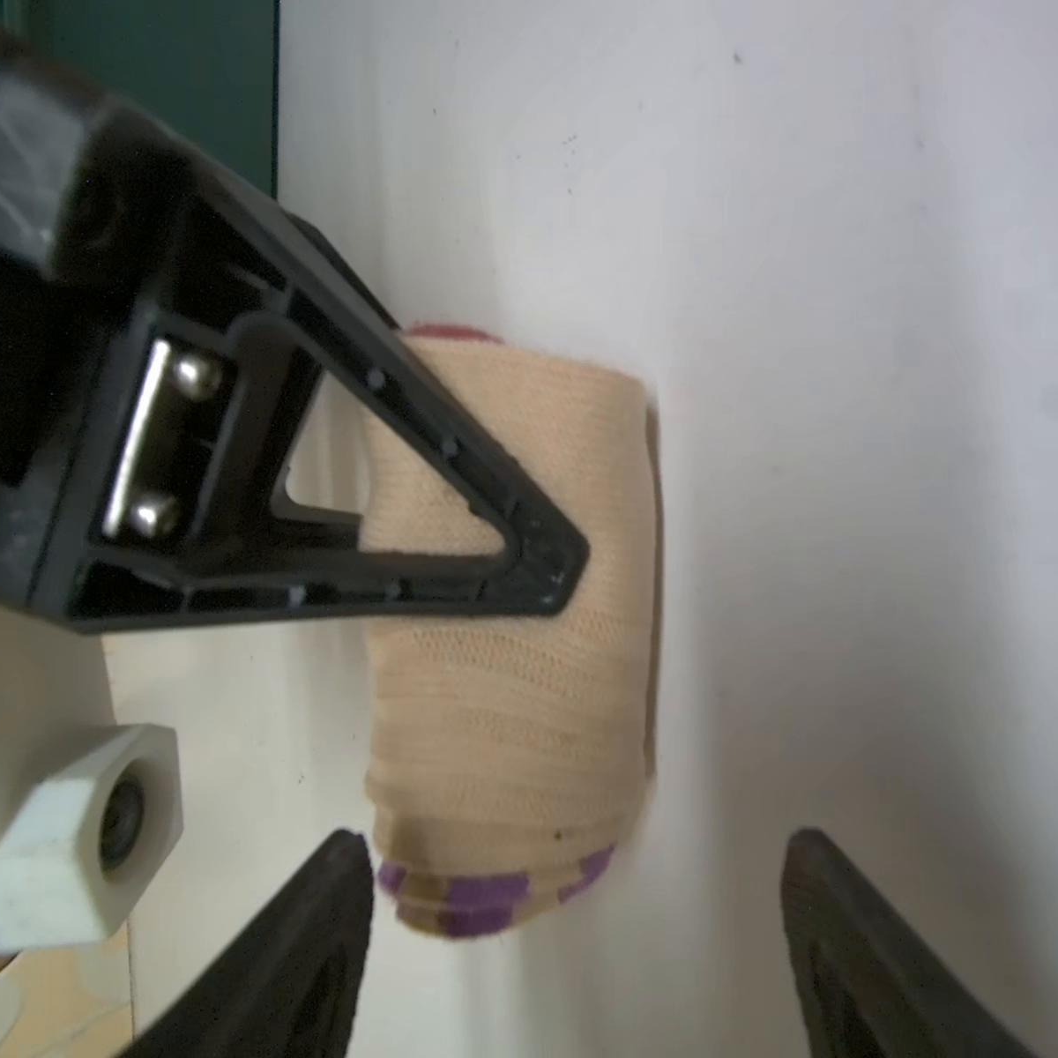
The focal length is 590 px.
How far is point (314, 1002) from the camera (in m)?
0.078
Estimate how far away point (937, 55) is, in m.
0.092
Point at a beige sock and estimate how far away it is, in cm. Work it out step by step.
Location: (507, 743)
Edge pixels: (365, 633), (652, 647)
Apparent size = sqrt((652 - 365)^2 + (647 - 633)^2) = 287 px
Real size ≈ 5.9 cm
Distance = focal length * real size / apparent size = 590 * 5.9 / 287 = 12.1 cm
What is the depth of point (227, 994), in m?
0.062
